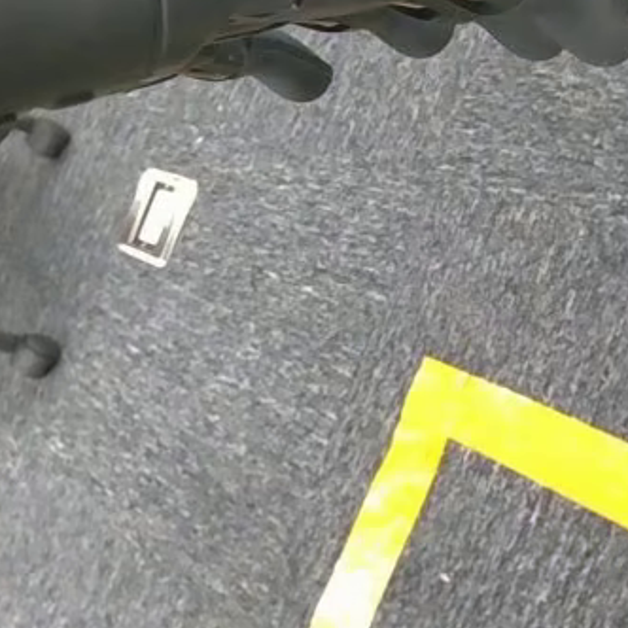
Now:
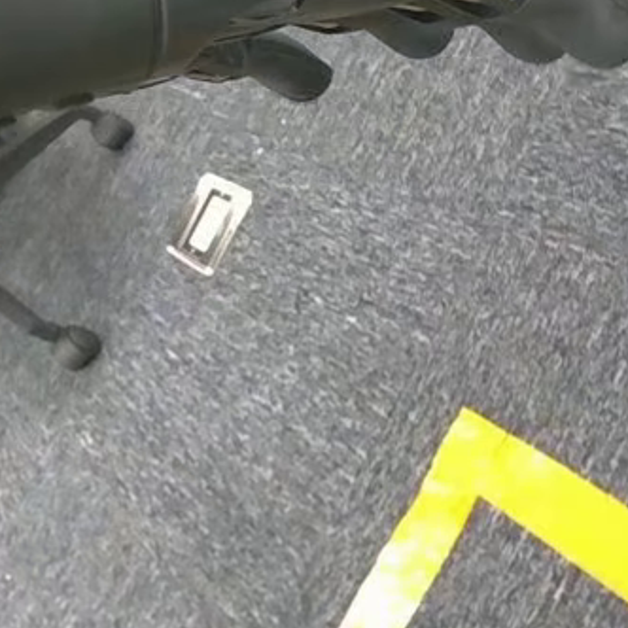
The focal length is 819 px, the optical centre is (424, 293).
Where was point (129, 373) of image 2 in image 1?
[92, 374]
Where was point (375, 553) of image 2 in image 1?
[355, 508]
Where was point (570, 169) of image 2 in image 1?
[503, 117]
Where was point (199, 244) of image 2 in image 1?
[149, 238]
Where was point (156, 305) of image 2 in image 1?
[112, 303]
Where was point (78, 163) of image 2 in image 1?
[17, 176]
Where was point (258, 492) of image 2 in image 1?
[233, 469]
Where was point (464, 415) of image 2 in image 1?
[426, 363]
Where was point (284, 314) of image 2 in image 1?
[241, 294]
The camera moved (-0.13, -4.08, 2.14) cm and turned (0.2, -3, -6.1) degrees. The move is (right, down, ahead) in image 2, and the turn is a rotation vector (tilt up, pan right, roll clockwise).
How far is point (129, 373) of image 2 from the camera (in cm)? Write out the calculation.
Match in image 1: (92, 374)
Lens distortion: small
Corrected for the turn = (92, 374) rotated by (-0.2, 3, 6.1) degrees = (134, 342)
Disparity in y = 342 - 373 = -31 px
Pixels from centre = 342 - 293 = 49 px
Depth = (focal length * move down - pixels from centre * move ahead) / disparity = (819 * (-4.08) - 49 * 2.14) / (-31) = (-3341.52 - 104.86) / (-31) = -3446.38 / (-31) = 111.2 cm
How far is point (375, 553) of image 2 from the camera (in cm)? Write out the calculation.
Match in image 1: (355, 508)
Lens distortion: small
Corrected for the turn = (355, 508) rotated by (-0.2, 3, 6.1) degrees = (375, 504)
Disparity in y = 504 - 553 = -49 px
Pixels from centre = 504 - 293 = 211 px
Depth = (focal length * move down - pixels from centre * move ahead) / disparity = (819 * (-4.08) - 211 * 2.14) / (-49) = (-3341.52 - 451.54) / (-49) = -3793.06 / (-49) = 77.4 cm
